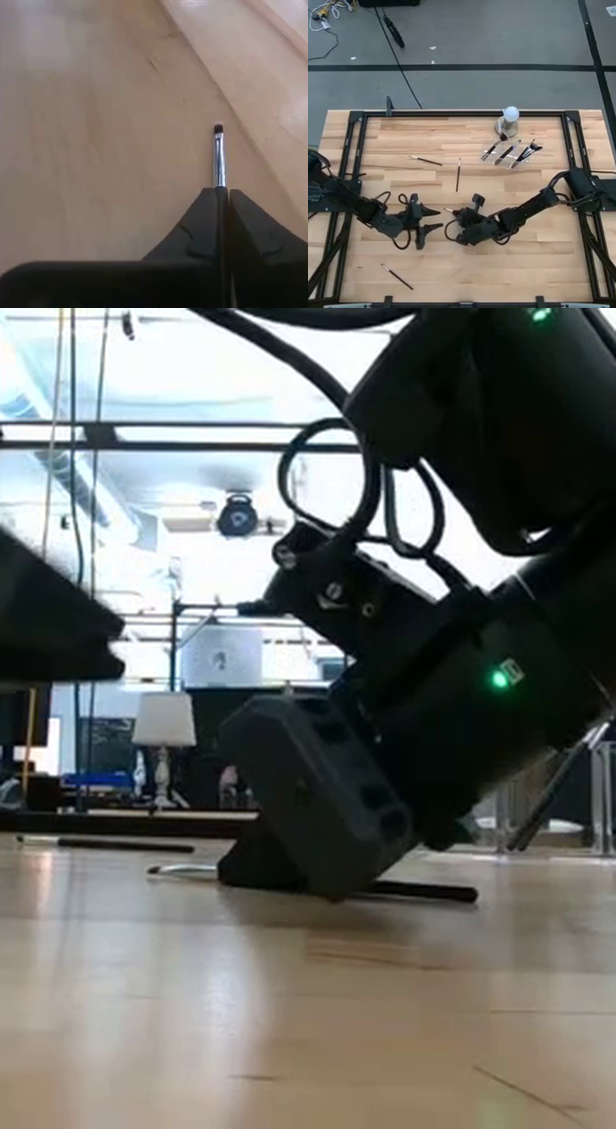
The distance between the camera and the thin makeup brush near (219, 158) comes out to 0.134 m.
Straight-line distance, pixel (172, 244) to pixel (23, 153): 0.094 m.
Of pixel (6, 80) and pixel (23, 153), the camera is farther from pixel (6, 80).
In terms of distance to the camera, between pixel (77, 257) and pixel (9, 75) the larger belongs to pixel (9, 75).
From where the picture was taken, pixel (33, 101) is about 0.148 m away.
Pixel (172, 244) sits 0.064 m from the camera.
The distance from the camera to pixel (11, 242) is 0.110 m.
